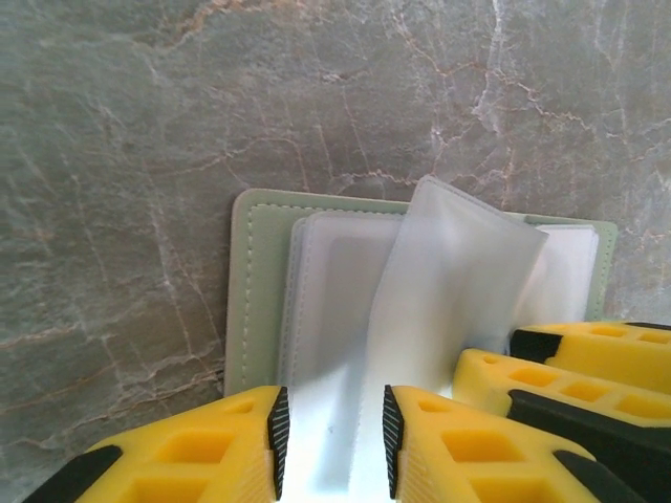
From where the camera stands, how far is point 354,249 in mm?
106

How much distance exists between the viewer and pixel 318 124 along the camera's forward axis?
97 millimetres

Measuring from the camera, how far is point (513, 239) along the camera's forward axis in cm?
13.1

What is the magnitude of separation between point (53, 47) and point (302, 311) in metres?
0.07

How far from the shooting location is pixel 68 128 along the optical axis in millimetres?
73

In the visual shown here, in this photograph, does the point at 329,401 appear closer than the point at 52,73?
No

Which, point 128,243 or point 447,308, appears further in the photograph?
point 447,308

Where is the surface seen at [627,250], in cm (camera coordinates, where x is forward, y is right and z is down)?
(18.7, 13.6, -0.1)

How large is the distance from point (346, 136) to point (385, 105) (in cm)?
1.4

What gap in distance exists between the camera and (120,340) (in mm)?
84

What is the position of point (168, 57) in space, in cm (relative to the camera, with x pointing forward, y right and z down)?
(7.8, -3.1, -3.7)

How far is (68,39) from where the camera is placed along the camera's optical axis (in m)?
0.07

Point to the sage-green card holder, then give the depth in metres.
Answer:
[255,293], 0.097 metres

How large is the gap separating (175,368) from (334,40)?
0.272ft

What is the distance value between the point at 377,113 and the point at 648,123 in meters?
0.14

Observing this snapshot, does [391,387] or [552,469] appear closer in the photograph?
[552,469]

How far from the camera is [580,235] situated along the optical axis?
160 mm

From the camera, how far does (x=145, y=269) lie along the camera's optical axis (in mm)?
84
